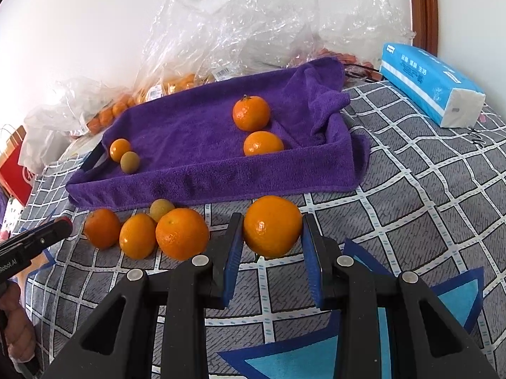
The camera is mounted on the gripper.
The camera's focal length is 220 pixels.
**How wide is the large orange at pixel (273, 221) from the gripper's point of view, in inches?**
1.1 inches

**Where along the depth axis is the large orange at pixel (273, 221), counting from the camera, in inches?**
3.9 inches

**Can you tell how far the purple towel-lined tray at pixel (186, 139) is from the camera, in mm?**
263 millimeters

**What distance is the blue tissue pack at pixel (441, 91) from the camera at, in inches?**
7.1 inches

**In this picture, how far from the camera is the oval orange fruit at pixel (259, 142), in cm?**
18.7 centimeters

